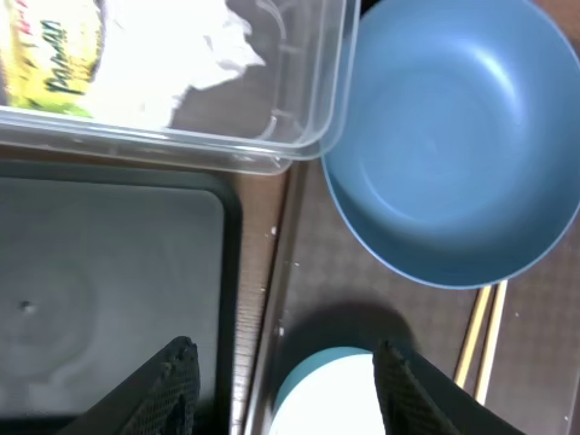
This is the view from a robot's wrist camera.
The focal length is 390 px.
How much lateral travel brings the tool tip in line with the blue plate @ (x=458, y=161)? Answer: right: 0.138m
fingertips—the white tissue distance? Answer: 0.214m
Give me the range from the camera to the blue plate. Answer: 0.307m
